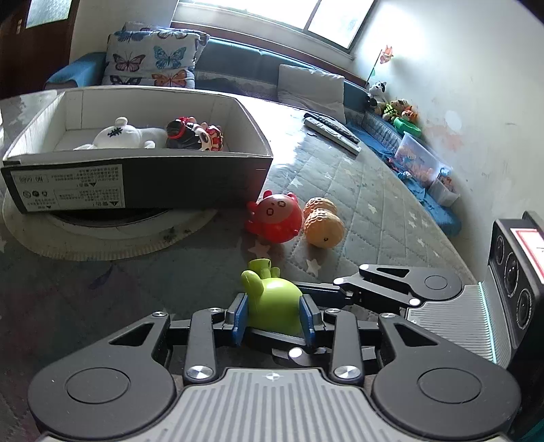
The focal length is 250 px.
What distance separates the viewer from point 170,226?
0.24m

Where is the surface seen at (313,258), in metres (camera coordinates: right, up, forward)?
(0.044, -0.021, 0.280)

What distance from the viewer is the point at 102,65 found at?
1005 millimetres

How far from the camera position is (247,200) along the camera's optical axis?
0.932 feet

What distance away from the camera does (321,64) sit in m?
2.13

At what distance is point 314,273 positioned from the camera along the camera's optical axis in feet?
0.87

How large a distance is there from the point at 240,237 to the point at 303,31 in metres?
3.00

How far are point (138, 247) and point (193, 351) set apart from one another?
0.575 ft

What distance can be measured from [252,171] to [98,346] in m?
0.22

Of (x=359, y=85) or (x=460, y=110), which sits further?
(x=359, y=85)

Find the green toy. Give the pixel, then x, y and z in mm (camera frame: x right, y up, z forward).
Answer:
(274, 308), at (0, -44, 159)

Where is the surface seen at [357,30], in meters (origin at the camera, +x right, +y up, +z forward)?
(1.038, 2.618, 2.226)

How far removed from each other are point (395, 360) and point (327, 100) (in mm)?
2196

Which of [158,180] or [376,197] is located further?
[376,197]

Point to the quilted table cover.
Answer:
(374, 211)

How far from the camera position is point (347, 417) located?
0.148 feet

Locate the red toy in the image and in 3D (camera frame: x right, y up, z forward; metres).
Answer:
[277,219], at (0.003, 0.019, 0.239)

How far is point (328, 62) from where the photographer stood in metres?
2.38

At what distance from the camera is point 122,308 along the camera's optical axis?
16.8 cm

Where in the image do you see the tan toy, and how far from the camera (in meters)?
(323, 223), 0.266 meters

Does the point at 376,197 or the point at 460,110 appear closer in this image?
the point at 376,197
